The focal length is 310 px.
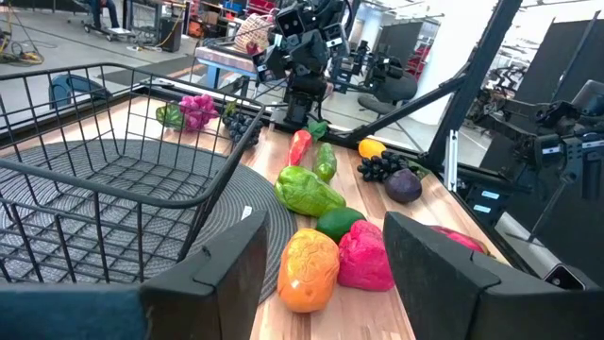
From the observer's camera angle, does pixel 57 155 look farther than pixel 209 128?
No

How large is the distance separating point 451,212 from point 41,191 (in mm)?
611

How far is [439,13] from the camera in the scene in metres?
4.027

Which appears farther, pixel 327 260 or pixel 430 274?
pixel 327 260

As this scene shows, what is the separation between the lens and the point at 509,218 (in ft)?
9.227

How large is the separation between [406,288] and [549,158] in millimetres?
821

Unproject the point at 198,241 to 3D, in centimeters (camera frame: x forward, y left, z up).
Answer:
(32.2, 11.1, -7.2)

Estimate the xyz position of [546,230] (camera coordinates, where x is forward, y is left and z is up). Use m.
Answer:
(2.467, -1.982, -0.472)

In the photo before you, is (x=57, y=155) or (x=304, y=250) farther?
(x=57, y=155)

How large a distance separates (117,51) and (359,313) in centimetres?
491.7

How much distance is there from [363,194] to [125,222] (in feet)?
1.186

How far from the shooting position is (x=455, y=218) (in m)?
0.545

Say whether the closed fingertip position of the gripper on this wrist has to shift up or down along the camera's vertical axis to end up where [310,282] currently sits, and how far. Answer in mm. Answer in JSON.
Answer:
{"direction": "down", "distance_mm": 74}

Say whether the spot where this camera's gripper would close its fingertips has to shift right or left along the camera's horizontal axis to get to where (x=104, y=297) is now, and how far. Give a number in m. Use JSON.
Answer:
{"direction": "left", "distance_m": 0.032}

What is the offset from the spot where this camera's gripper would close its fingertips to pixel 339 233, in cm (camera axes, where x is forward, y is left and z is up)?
(25.3, -3.2, -5.3)

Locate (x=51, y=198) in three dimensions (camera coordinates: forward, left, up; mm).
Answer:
(321, 269, -27)

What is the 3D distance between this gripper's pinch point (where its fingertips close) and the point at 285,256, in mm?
182

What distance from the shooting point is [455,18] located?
3997mm

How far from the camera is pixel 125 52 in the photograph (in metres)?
4.159

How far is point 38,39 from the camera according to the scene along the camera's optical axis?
3.637m

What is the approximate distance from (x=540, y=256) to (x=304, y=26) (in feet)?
8.847

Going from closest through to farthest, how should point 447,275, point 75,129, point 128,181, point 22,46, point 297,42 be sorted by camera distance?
point 447,275, point 128,181, point 75,129, point 297,42, point 22,46

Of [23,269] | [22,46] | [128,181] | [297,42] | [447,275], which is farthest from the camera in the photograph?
[22,46]

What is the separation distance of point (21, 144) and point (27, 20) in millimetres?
5634

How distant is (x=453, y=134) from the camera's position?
73.5cm

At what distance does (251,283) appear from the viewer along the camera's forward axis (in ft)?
0.269

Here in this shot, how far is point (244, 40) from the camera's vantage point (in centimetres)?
204.6
